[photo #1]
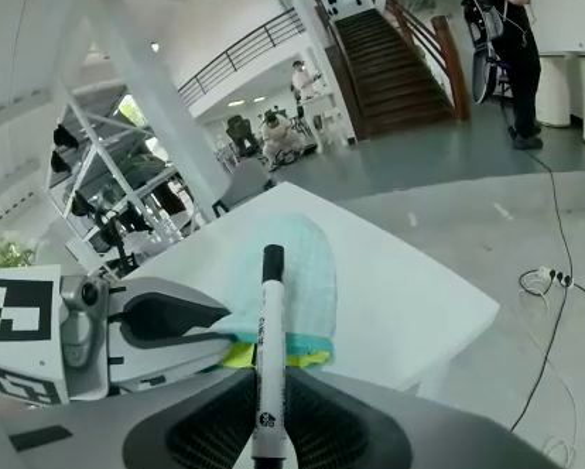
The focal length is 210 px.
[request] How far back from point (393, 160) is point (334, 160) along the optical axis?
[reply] 0.66 meters
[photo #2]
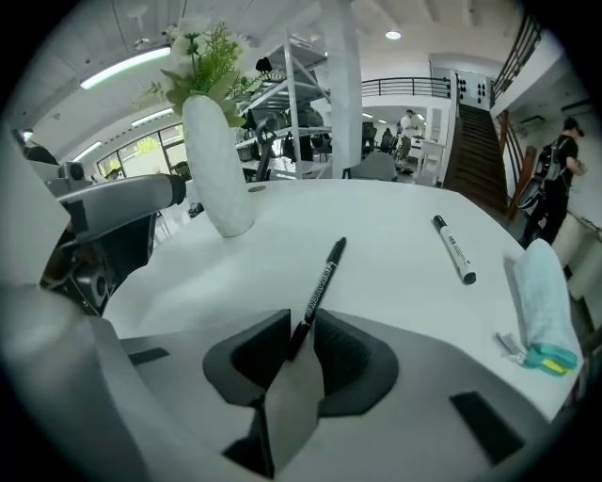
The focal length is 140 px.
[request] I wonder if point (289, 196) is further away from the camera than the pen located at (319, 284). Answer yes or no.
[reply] yes
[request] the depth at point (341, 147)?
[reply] 1.21 meters
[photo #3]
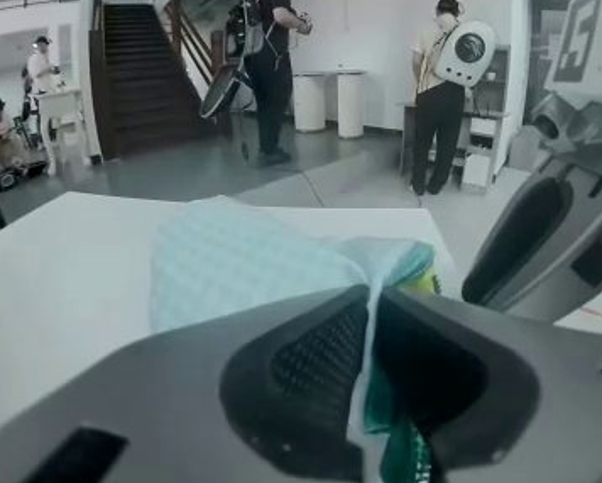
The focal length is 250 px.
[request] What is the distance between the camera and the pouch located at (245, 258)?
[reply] 0.15 meters
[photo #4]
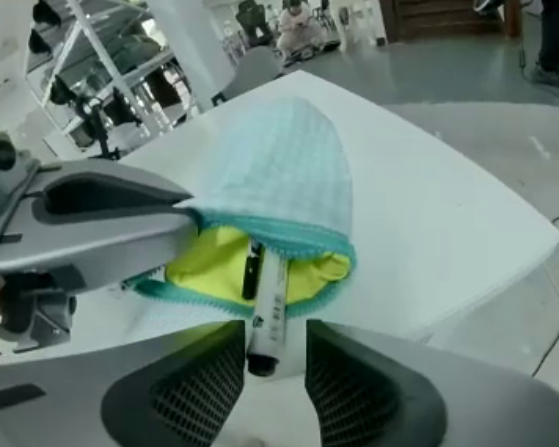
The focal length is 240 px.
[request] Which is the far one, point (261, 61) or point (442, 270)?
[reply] point (261, 61)
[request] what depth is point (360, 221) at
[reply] 0.16 meters
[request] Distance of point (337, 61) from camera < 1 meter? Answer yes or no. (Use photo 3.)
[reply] no
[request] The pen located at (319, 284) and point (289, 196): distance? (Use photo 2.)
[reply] 0.25 meters
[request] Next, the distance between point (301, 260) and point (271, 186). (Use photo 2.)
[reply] 0.32 meters
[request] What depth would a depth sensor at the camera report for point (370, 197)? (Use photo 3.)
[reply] 1.97 meters
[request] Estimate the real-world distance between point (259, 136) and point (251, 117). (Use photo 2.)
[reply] 0.62 meters
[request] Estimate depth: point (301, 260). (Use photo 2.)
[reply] 0.16 meters
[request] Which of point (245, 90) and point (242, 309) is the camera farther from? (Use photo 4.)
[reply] point (245, 90)
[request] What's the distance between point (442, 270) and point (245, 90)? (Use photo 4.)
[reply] 1.58 meters
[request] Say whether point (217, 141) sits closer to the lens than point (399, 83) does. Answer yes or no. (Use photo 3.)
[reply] no
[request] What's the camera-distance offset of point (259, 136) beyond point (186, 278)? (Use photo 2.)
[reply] 0.92 meters
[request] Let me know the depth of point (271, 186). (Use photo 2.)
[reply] 0.41 meters
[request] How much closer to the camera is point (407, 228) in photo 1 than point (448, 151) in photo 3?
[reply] 0.38 meters
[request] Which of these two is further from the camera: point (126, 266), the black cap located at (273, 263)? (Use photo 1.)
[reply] point (126, 266)
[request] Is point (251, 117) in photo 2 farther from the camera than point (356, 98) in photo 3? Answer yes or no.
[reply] no
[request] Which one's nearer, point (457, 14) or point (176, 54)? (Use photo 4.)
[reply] point (176, 54)
